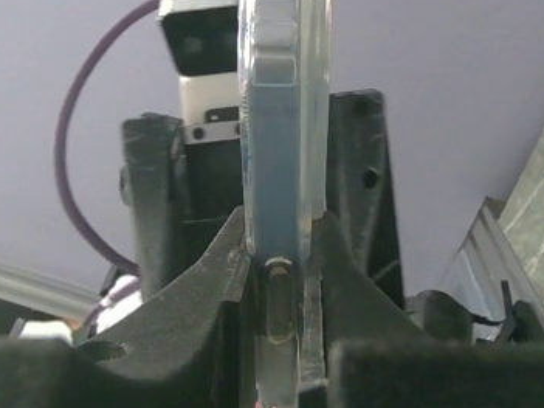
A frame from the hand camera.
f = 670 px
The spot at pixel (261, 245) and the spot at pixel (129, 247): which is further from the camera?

spot at pixel (129, 247)

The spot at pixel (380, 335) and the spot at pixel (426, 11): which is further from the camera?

spot at pixel (426, 11)

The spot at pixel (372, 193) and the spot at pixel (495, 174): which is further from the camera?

spot at pixel (495, 174)

